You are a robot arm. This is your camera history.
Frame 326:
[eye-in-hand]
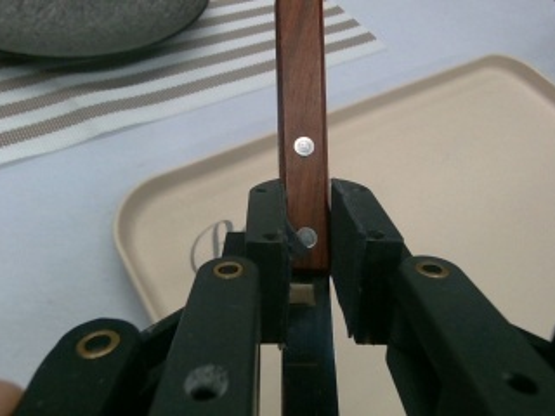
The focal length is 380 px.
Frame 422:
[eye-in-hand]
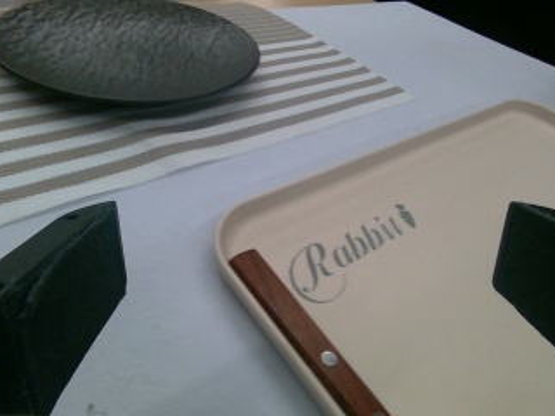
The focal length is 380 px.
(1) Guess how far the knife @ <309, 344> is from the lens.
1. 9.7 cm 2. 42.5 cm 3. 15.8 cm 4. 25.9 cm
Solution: 3
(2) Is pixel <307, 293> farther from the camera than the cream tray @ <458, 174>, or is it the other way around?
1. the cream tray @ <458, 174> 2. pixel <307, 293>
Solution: 1
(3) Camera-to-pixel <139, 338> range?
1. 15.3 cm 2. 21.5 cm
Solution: 1
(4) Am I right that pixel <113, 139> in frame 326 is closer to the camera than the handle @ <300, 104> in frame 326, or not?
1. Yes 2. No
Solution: 2
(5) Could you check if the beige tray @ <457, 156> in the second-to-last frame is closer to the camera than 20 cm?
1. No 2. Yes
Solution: 1
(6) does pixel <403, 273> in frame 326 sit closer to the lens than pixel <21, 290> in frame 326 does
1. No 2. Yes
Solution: 2
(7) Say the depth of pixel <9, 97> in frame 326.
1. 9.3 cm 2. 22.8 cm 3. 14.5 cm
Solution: 2
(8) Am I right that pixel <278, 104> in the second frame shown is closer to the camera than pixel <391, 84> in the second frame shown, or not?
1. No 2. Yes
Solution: 2
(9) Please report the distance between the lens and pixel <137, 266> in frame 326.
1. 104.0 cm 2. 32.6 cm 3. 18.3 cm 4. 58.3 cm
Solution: 3
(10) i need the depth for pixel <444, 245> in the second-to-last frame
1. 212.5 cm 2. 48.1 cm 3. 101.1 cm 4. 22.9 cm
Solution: 4
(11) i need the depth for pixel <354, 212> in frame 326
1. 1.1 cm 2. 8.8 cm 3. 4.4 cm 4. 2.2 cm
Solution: 2
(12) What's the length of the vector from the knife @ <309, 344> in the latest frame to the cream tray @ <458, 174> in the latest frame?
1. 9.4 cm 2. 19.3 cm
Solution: 2
